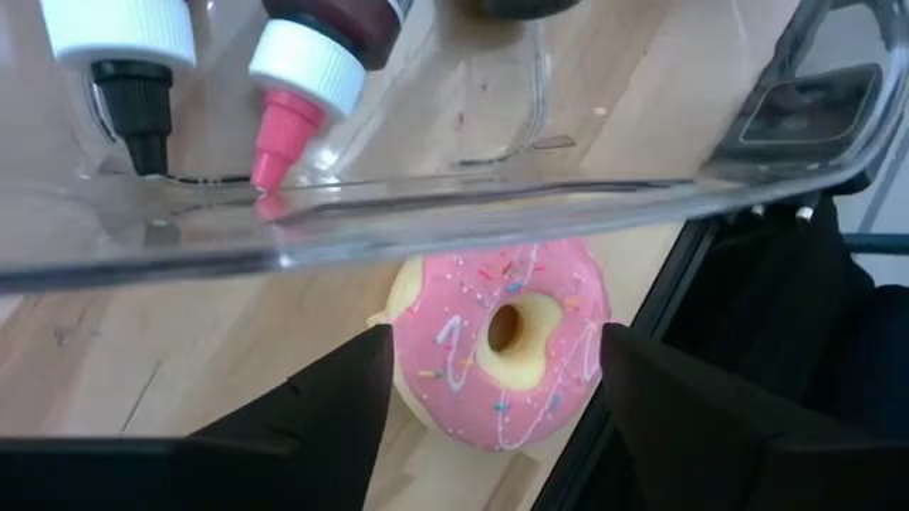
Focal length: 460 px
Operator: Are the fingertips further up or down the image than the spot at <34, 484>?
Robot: Up.
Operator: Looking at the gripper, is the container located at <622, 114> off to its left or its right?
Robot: Right.
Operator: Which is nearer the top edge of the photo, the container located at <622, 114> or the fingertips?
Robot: The container located at <622, 114>.
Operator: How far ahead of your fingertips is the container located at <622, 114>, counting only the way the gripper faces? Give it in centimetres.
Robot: Approximately 11.4 centimetres.
